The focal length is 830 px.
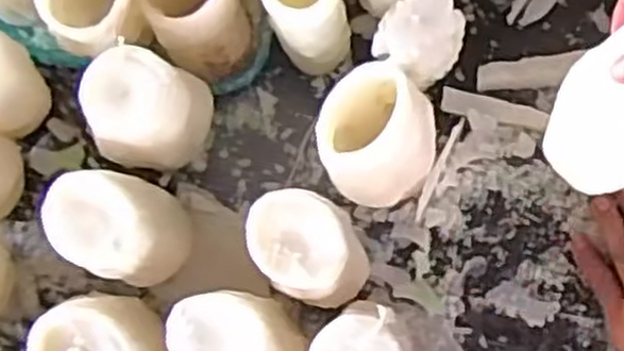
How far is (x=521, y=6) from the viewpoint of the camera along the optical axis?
2.043 feet

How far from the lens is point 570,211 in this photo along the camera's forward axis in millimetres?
597

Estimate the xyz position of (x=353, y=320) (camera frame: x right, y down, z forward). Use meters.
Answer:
(0.026, 0.089, 0.504)

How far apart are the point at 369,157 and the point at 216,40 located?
0.484 ft

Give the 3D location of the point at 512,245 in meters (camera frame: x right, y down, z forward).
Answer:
(0.149, 0.052, 0.601)

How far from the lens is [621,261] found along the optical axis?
1.848 feet

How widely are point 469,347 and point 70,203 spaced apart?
289mm

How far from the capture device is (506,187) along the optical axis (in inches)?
23.99

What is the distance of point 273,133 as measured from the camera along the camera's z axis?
649mm

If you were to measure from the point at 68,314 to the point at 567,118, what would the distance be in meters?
0.34

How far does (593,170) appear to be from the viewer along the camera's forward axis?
52.1 cm

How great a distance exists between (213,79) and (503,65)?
0.713 ft

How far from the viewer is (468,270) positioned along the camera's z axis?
1.975ft

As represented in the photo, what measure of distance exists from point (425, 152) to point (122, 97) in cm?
20.5

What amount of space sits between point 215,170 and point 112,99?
0.12 meters

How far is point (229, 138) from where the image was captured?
651 millimetres

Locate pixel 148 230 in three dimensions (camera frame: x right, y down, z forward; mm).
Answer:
(-103, 35, 543)

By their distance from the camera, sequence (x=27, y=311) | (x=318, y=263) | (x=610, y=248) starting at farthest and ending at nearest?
(x=27, y=311) > (x=610, y=248) > (x=318, y=263)

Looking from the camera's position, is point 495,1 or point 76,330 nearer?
point 76,330

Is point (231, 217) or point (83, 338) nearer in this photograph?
point (83, 338)

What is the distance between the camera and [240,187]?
0.64 meters

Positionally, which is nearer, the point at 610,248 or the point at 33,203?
the point at 610,248

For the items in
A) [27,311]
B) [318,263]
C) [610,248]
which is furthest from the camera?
[27,311]
